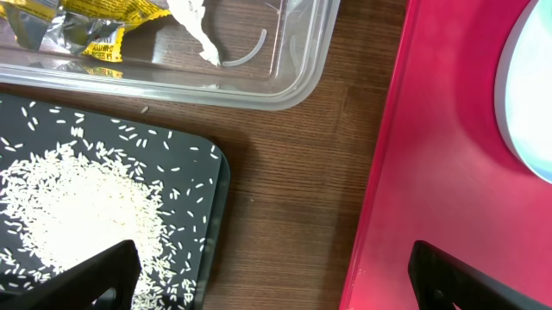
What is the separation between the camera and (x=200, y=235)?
22.9 cm

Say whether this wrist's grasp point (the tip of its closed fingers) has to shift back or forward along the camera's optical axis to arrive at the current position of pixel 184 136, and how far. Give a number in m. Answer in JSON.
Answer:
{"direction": "forward", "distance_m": 0.112}

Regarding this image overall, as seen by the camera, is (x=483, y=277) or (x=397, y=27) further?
(x=397, y=27)

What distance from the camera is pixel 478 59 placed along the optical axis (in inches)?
8.39

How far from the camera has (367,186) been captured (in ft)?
0.764

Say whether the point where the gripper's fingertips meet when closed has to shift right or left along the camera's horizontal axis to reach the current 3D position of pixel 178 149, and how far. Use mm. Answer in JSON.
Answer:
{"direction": "left", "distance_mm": 73}

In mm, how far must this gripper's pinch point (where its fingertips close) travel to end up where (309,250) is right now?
160

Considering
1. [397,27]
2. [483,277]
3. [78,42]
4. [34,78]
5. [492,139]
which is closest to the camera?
[483,277]

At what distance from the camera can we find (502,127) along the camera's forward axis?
0.222 metres

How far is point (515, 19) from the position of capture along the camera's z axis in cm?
20.8

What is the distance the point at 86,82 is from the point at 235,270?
0.188 metres

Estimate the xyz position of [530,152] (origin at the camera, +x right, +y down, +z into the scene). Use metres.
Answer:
(0.213, -0.003, 0.232)

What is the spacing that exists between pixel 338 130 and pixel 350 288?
0.148m

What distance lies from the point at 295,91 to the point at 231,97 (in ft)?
0.087

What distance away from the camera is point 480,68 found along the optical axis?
0.215 meters

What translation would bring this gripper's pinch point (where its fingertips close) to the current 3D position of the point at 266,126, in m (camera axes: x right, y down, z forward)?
(-0.006, -0.057, 0.119)

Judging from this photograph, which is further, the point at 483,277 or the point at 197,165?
the point at 197,165

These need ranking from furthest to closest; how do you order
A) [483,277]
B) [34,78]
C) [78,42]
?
[78,42], [34,78], [483,277]

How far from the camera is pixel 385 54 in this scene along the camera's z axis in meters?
0.208

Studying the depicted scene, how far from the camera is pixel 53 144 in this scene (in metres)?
0.200

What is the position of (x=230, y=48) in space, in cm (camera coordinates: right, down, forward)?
(-3.2, -7.5, 19.5)

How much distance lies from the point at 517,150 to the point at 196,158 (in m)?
0.254

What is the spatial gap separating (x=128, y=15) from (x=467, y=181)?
28.6 centimetres

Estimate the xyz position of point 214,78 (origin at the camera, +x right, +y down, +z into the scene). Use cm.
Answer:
(-4.5, -5.5, 20.0)

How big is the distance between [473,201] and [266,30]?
22.7 cm

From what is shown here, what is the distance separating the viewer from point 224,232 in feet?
0.767

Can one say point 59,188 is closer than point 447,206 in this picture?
Yes
